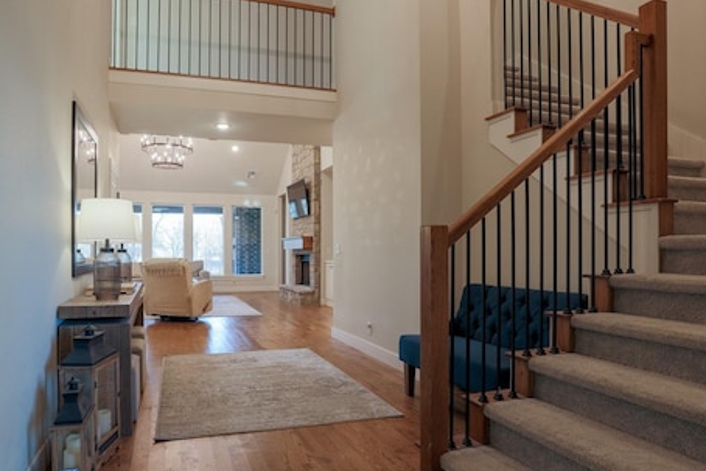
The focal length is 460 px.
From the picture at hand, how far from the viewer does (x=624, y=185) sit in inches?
111

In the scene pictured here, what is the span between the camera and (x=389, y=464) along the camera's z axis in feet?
7.72

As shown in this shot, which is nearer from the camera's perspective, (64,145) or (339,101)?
(64,145)

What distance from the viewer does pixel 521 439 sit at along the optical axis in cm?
201

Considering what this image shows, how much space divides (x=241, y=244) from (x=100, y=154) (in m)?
7.94

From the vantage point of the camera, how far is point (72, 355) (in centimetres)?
207

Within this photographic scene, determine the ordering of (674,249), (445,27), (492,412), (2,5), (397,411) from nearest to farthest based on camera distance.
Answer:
(2,5)
(492,412)
(674,249)
(397,411)
(445,27)

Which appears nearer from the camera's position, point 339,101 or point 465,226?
point 465,226

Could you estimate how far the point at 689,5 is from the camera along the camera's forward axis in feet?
12.4

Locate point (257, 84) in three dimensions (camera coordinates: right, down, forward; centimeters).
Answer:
(-112, -173, 531)

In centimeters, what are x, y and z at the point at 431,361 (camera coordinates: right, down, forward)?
(34, 57, 209)

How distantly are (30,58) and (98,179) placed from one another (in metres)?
2.23

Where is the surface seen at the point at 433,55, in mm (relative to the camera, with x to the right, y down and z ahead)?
(644, -1497, 4009)

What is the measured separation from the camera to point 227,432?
264cm

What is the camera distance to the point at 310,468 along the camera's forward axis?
89.3 inches

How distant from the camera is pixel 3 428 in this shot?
62.8 inches

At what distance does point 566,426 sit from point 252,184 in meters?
10.6

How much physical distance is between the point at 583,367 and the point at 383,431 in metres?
1.23

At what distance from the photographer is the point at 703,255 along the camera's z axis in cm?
247

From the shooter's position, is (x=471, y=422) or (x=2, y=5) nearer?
(x=2, y=5)

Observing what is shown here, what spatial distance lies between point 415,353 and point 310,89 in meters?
3.61

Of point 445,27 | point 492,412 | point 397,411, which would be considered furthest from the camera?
point 445,27

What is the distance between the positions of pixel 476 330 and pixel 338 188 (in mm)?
2676
